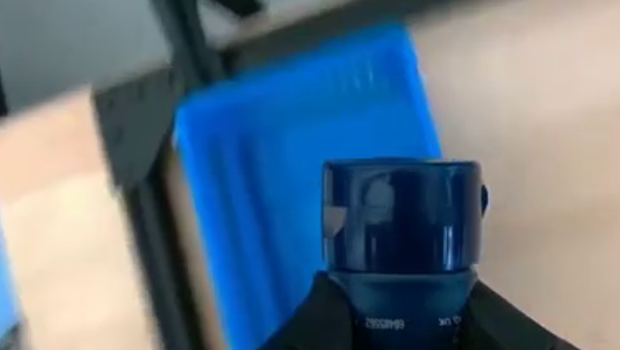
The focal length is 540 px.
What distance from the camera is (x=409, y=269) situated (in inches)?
3.23

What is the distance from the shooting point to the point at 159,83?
296 mm

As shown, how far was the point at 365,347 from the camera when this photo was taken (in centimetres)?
8.2

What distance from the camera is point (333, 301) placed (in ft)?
0.29

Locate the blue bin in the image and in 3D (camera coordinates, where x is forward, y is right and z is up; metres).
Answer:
[299,167], at (0.277, -0.005, 0.004)

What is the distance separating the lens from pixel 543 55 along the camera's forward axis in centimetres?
25.6

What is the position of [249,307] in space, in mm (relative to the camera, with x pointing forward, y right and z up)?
(266, -29, -66)

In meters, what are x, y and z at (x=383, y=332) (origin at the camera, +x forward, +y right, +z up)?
(0.082, 0.012, -0.025)

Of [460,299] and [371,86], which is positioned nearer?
[460,299]

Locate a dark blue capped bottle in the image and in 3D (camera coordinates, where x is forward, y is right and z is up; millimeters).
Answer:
(399, 227), at (83, 14, -8)

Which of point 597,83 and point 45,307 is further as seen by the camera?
point 45,307

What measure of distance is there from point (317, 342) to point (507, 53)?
0.748ft

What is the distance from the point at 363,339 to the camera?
8.2cm

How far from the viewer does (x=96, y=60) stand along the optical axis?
1449mm

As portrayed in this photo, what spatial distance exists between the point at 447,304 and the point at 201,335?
0.847 feet

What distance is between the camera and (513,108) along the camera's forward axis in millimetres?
262

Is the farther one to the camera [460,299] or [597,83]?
[597,83]

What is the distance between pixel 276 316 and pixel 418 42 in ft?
0.52

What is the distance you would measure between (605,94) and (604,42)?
2.5 cm
